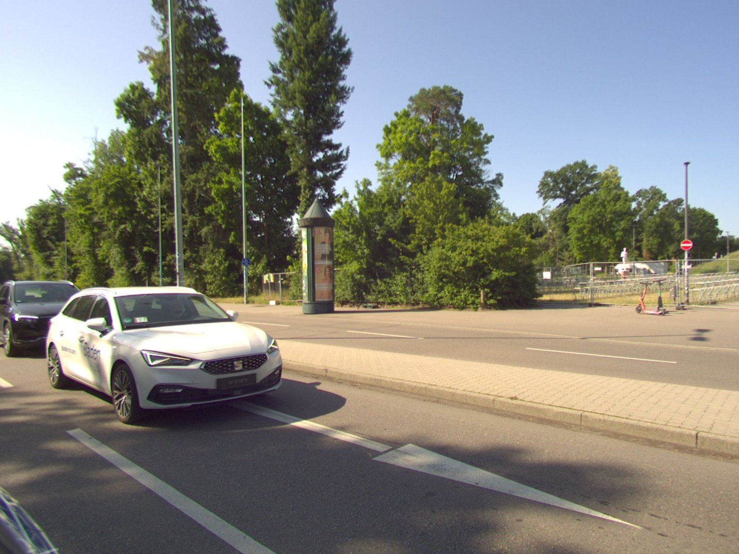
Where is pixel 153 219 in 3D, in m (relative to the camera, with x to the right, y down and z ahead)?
(-19.91, -5.15, 44.14)

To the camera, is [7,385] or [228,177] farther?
[228,177]

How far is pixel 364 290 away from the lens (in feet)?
86.0

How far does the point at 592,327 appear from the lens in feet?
48.2

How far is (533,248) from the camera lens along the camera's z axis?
71.2 feet

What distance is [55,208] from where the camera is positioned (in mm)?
80584

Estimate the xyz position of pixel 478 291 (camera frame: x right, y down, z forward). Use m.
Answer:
(5.08, 0.66, 21.80)

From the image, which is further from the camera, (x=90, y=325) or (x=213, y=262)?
(x=213, y=262)

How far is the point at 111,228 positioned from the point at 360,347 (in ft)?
142

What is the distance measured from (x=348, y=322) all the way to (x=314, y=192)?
18097 mm

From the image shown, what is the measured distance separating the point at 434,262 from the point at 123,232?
123 ft

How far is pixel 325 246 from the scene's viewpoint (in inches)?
871

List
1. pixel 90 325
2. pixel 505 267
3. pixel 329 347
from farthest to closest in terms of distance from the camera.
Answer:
pixel 505 267 → pixel 329 347 → pixel 90 325

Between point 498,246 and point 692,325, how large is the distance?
8487mm

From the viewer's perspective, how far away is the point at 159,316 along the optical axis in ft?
22.6

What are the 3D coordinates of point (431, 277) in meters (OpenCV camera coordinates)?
(3.00, 0.00, 22.48)

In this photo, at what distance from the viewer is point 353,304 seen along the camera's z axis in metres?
26.5

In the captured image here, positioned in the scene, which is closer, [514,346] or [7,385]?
[7,385]

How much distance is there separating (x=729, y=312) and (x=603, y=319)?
5125 millimetres

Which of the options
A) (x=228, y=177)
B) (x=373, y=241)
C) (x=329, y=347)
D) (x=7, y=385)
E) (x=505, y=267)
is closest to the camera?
(x=7, y=385)

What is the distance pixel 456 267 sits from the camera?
21.5 m

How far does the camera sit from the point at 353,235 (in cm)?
2718

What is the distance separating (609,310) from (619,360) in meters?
12.1
